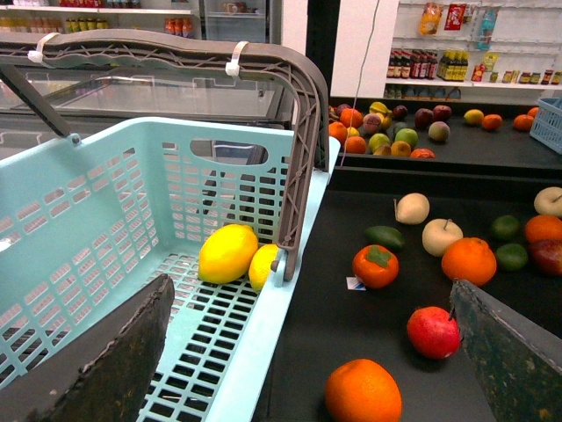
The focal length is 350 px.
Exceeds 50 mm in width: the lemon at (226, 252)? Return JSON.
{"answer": true}
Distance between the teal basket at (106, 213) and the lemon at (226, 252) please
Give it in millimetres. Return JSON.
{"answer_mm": 149}
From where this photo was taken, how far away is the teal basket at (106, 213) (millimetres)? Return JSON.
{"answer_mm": 411}
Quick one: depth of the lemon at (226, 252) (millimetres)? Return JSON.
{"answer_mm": 433}
